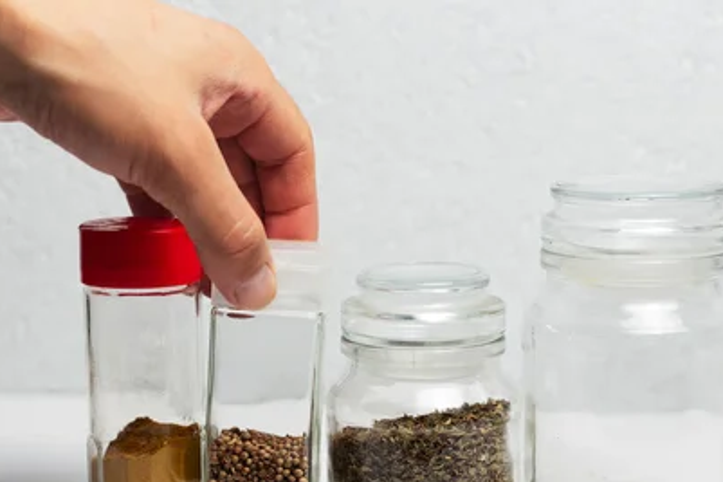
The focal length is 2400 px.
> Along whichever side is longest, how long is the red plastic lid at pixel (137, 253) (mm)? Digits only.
38
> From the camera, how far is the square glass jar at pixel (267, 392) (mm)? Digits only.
777
